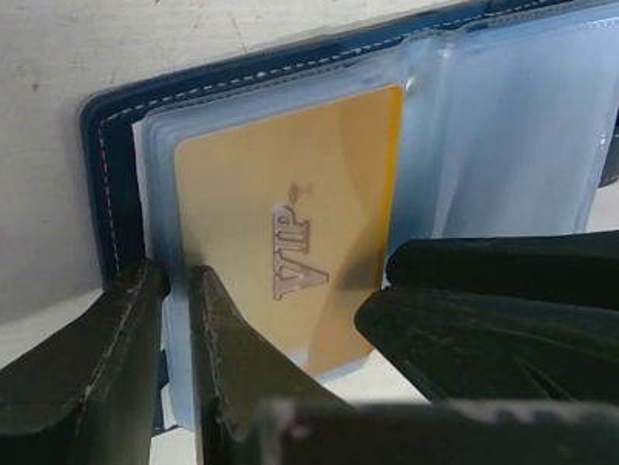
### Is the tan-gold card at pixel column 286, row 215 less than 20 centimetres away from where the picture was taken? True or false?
True

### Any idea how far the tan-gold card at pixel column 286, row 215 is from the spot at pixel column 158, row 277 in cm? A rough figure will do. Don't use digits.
Three centimetres

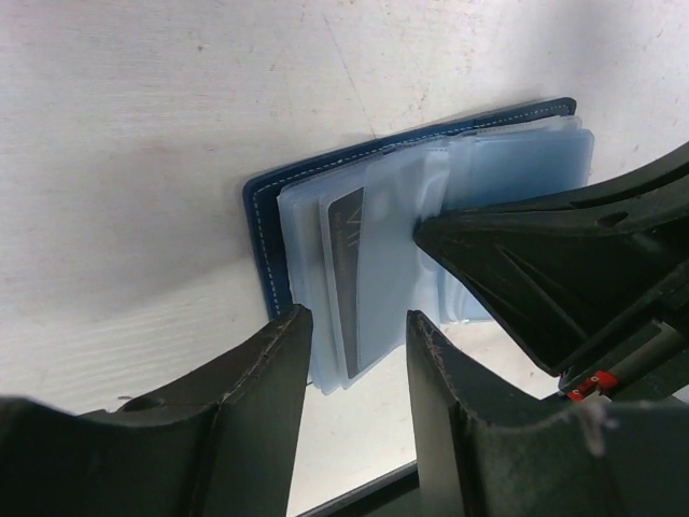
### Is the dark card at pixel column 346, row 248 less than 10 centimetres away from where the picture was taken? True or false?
False

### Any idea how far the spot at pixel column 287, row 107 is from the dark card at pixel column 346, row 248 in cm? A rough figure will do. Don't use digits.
Six centimetres

